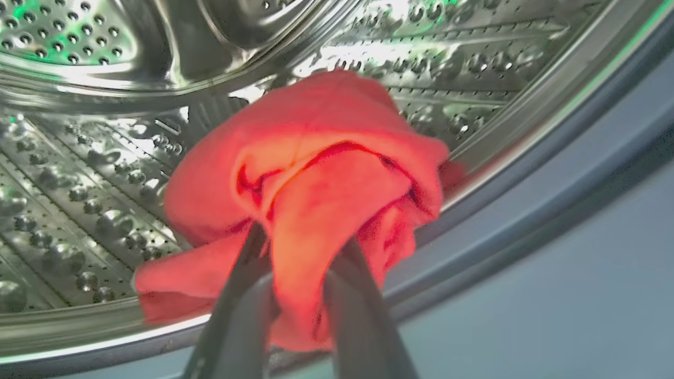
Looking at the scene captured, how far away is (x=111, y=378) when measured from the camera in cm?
14.0

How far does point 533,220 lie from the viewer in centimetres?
14.6

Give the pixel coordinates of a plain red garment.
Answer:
[316,165]

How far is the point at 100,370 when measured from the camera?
0.457ft

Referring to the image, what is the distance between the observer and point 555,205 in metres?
0.144
